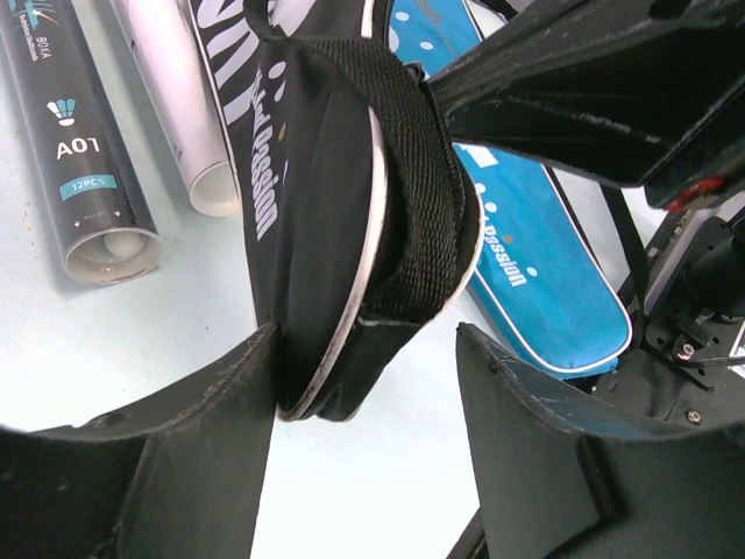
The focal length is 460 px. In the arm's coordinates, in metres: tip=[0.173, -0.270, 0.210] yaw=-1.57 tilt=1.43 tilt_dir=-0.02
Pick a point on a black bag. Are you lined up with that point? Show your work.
Black bag: pixel (363, 212)
Where the gripper would land, going straight down: (370, 337)
Gap right in the image ≈ -0.009 m
Gap up in the image ≈ 0.005 m
Image right, in the arm's axes = (cos(yaw), sin(yaw)) = (cos(-1.57), sin(-1.57)) = (0.001, -1.000)
Image up, in the arm's axes = (-sin(yaw), cos(yaw)) = (1.000, 0.001)
Move = gap right × image right + gap up × image up = -0.009 × (0.001, -1.000) + 0.005 × (1.000, 0.001) = (0.005, 0.009) m
New position = tip + move = (0.173, -0.270) + (0.005, 0.009) = (0.178, -0.261) m
Length of the move = √(0.005² + 0.009²) = 0.010 m
Lined up (within 0.02 m)? 0.010 < 0.02, so yes
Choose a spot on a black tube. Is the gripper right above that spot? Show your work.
Black tube: pixel (105, 227)
Where the gripper would land, going straight down: (370, 337)
Gap right in the image ≈ -0.167 m
Gap up in the image ≈ 0.133 m
Image right, in the arm's axes = (cos(yaw), sin(yaw)) = (cos(-1.57), sin(-1.57)) = (0.001, -1.000)
Image up, in the arm's axes = (-sin(yaw), cos(yaw)) = (1.000, 0.001)
Move = gap right × image right + gap up × image up = -0.167 × (0.001, -1.000) + 0.133 × (1.000, 0.001) = (0.133, 0.167) m
New position = tip + move = (0.173, -0.270) + (0.133, 0.167) = (0.306, -0.103) m
Length of the move = √(0.133² + 0.167²) = 0.213 m
Lined up (within 0.02 m)? 0.213 ≥ 0.02, so no
